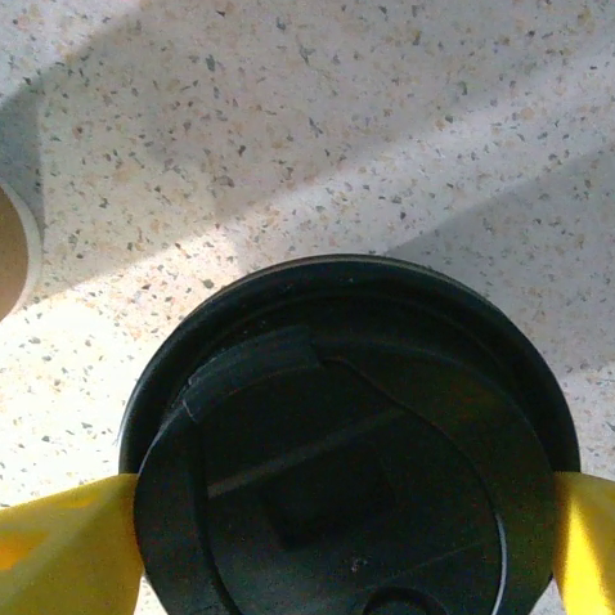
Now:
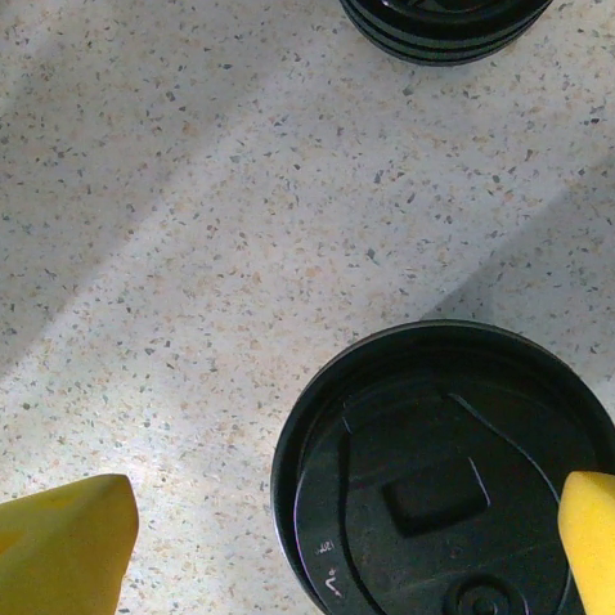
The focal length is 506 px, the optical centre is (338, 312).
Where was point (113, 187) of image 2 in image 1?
[453, 50]
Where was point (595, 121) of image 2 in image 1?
out of view
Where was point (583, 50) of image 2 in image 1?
out of view
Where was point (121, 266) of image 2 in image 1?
[417, 158]
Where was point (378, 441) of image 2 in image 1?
moved
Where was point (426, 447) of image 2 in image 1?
moved
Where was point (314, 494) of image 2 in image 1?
moved
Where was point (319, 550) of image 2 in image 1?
moved
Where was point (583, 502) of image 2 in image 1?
on the gripper
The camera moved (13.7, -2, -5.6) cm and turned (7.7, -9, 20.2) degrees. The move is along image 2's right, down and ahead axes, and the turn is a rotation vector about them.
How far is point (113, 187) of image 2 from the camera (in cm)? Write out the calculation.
In image 1: (453, 50)
Lens distortion: small
Without the rotation = (453, 50) rotated by (-7.7, 9, -20.2) degrees = (443, 87)
Parallax in x = 443 - 113 = 330 px
Pixels from centre = 443 - 338 = 105 px
Depth = (focal length · move right - pixels from centre · move ahead) / parallax = (506 · 13.7 - 105 · (-5.6)) / 330 = (6932.2 - (-588)) / 330 = 7520.2 / 330 = 22.8 cm
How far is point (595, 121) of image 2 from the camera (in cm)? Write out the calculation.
In image 1: out of view, so can't triangulate
Estimated depth ≈ 19.7 cm
